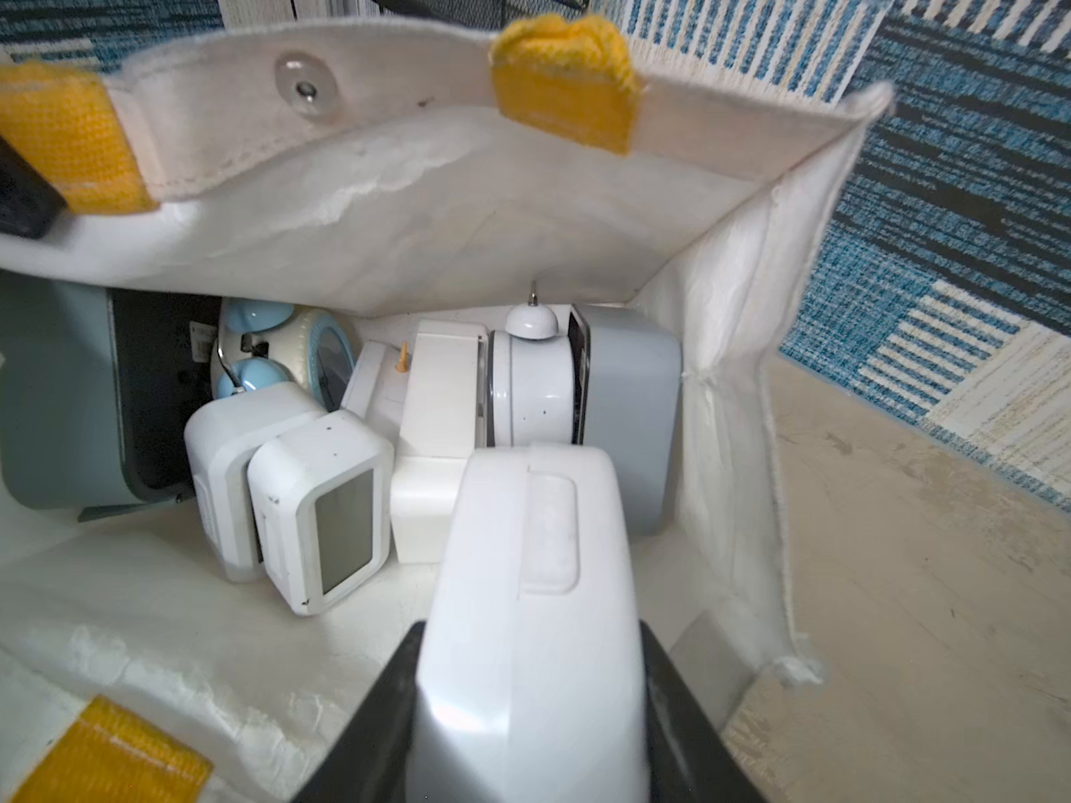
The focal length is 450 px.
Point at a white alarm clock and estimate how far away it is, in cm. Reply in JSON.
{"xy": [533, 557], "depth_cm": 10.3}
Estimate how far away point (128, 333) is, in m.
0.176
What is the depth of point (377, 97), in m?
0.121
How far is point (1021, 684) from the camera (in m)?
0.281
